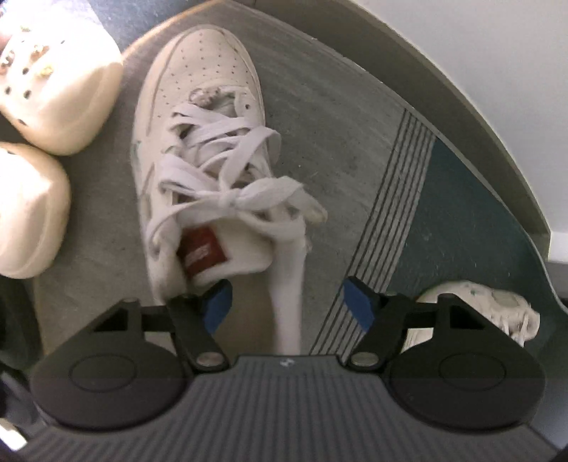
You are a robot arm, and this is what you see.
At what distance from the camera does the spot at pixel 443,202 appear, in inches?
It's about 11.6 in away.
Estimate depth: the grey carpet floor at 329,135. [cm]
I'd say 24.2 cm.
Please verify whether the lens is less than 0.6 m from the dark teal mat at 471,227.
yes
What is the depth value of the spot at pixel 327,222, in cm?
I'd estimate 24.5 cm.
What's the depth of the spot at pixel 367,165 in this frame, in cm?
Close to 25.7 cm.
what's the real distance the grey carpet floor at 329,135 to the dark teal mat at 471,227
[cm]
Looks like 25.6 cm.
